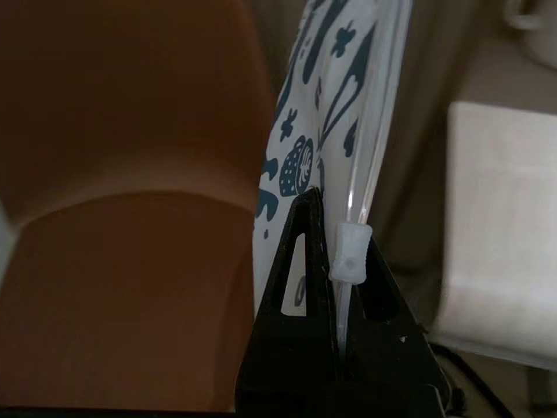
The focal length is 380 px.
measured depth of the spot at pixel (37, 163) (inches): 27.0
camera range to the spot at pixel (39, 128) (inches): 24.3
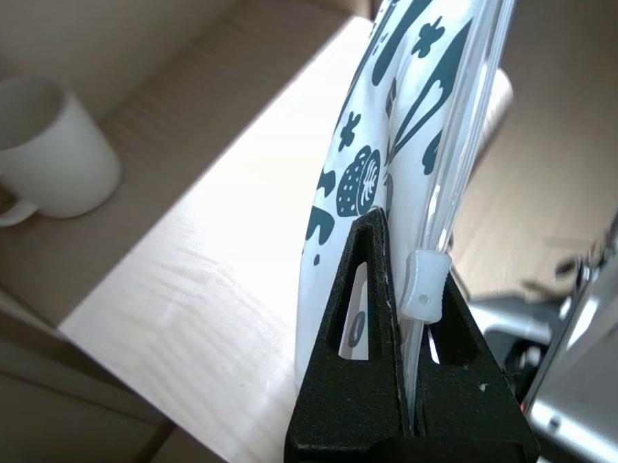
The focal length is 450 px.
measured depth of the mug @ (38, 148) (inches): 14.1
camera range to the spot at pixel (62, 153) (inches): 14.6
